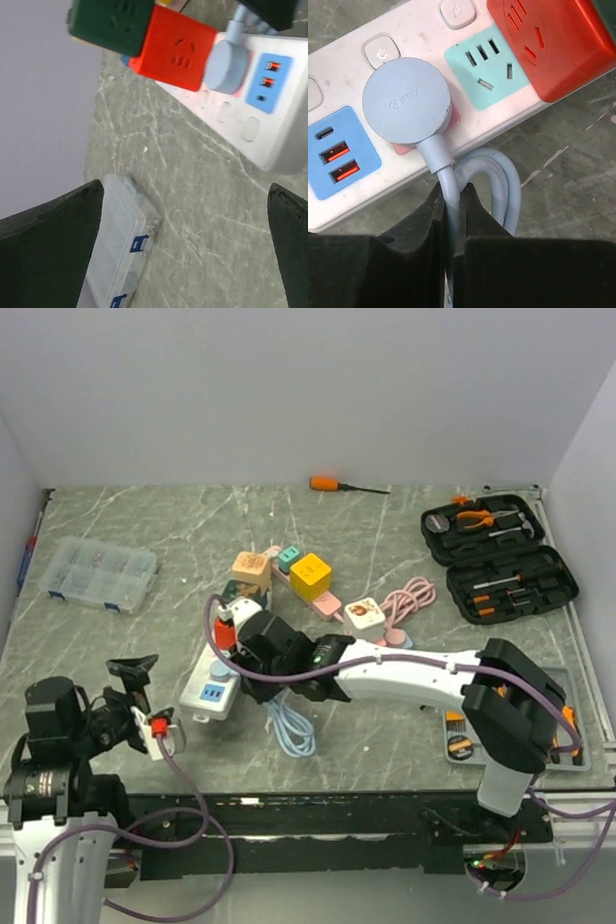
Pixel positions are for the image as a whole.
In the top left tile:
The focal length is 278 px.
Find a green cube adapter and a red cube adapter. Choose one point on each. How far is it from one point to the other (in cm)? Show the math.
Green cube adapter: pixel (111, 22), depth ≈ 21.1 cm
Red cube adapter: pixel (175, 48), depth ≈ 24.1 cm
Difference in the image plane ≈ 4.8 cm
Depth difference = 24.1 − 21.1 = 3.0 cm
Total distance = √(difference in the image plane² + depth difference²) = √(4.8² + 3.0²) = 5.7 cm
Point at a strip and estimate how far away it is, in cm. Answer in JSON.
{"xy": [299, 122], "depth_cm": 15.4}
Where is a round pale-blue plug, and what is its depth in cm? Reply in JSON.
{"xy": [226, 64], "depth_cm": 18.6}
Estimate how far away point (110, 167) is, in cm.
56.8
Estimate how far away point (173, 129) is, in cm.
41.7
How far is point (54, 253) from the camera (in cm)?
9.8
